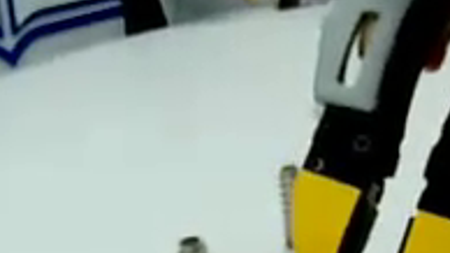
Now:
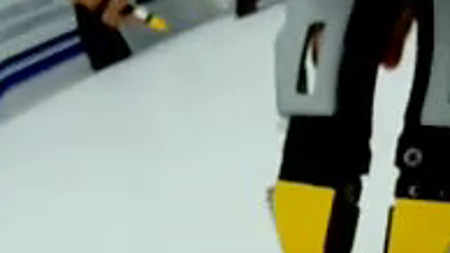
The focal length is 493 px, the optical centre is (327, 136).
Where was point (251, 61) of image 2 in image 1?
[285, 52]
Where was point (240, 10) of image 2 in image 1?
[282, 3]
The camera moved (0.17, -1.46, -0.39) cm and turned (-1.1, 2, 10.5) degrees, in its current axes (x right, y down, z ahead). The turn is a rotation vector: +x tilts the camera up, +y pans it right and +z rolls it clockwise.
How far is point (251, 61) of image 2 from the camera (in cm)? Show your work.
Match in image 1: (285, 52)
Lens distortion: small
Corrected for the turn = (285, 52) rotated by (1.1, -2, -10.5) degrees = (252, 53)
Shift in y = 53 - 61 = -8 px, too small to triangulate
Depth ≈ 91.3 cm
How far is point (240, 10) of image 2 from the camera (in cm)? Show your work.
Match in image 1: (282, 3)
Lens distortion: too large to triangulate
Depth ≈ 153.9 cm
